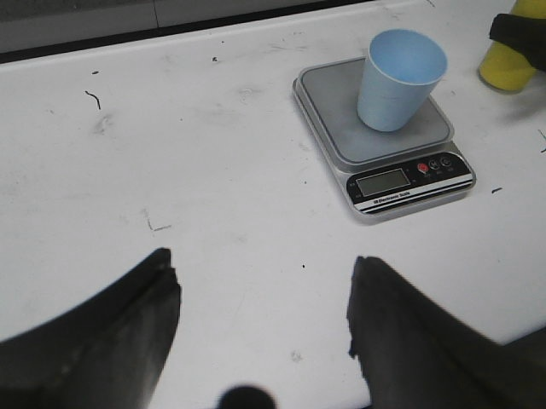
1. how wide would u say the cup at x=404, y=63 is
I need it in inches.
2.8
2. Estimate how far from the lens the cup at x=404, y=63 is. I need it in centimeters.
43.4
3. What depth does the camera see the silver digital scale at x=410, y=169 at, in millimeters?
446
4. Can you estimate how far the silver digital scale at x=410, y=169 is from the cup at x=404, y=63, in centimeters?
11.1
